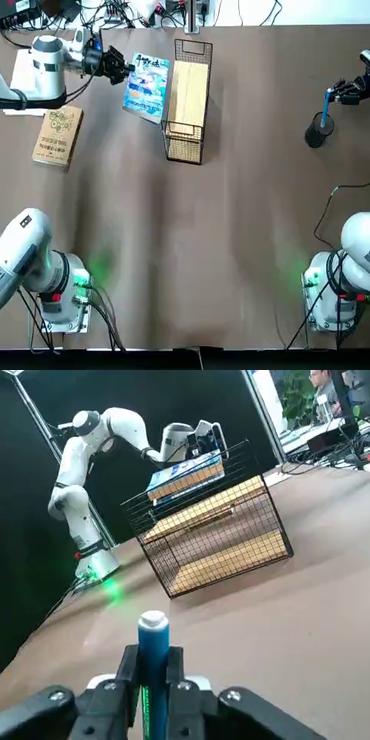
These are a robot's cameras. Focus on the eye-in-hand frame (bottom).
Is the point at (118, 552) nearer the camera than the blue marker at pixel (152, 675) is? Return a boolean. False
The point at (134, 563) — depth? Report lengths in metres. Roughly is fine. 1.28 m
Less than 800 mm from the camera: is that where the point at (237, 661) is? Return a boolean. True
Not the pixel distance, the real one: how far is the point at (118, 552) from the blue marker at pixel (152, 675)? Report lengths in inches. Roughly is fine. 64 in
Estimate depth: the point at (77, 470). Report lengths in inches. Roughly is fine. 48 in
